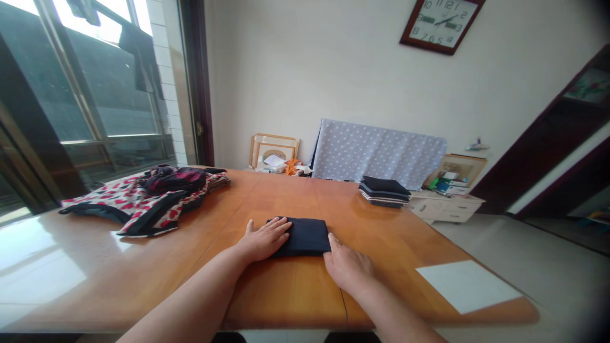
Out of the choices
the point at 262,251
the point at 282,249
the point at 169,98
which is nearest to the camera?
the point at 262,251

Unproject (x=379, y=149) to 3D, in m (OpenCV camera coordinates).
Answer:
(0.723, -0.349, 1.505)

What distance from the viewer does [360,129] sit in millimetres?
1385

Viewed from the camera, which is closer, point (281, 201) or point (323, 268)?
point (323, 268)

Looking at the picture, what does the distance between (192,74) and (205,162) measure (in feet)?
2.865

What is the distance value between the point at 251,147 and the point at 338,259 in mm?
1590

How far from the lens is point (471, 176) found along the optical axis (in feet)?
6.645

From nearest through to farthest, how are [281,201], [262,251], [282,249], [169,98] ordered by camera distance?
[262,251] < [282,249] < [281,201] < [169,98]

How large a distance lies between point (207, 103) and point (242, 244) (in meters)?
1.446

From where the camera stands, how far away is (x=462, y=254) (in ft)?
1.543

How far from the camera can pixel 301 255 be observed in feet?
1.164

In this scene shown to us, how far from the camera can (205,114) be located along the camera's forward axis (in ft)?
4.001

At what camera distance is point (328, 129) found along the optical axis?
1318 millimetres

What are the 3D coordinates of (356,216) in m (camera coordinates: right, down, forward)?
(0.199, 0.212, 0.603)

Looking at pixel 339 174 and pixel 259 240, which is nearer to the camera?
pixel 259 240

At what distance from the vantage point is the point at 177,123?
1246 millimetres

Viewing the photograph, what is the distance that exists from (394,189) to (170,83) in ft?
5.608

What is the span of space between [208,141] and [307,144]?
946 millimetres

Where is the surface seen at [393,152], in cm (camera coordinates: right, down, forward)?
(88.6, -31.2, 154.8)

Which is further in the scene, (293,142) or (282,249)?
(293,142)

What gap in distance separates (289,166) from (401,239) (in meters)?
1.172

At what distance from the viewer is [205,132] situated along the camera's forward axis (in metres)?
1.295

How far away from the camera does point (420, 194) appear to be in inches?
67.42
